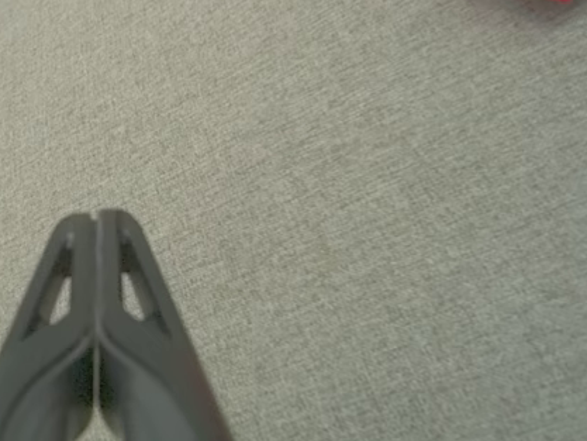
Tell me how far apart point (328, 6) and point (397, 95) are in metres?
0.051

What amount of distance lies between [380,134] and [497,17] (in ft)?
0.160

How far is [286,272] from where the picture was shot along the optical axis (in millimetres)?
208

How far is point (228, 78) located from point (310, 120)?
4.1 centimetres

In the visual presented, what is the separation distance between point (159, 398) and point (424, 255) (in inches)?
5.29

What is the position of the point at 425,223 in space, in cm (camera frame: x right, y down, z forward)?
(3.3, 0.0, 20.3)

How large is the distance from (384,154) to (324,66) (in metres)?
0.043

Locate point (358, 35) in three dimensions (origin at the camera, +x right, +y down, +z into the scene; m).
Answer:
(0.020, -0.061, 0.243)

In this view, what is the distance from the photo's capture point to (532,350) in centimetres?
18.0

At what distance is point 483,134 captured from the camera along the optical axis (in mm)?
210

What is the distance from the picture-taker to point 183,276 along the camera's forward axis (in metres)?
0.218

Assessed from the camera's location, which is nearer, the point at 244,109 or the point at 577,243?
the point at 577,243

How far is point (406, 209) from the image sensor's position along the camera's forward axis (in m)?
0.206

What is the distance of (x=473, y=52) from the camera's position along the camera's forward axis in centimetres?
22.5

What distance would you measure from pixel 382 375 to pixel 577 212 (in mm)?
60

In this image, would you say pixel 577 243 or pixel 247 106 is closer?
pixel 577 243

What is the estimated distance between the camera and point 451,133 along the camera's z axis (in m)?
0.213

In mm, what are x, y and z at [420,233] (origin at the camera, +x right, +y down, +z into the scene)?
(31, 3, 201)

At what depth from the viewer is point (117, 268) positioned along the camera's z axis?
90mm

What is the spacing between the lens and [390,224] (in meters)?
0.205
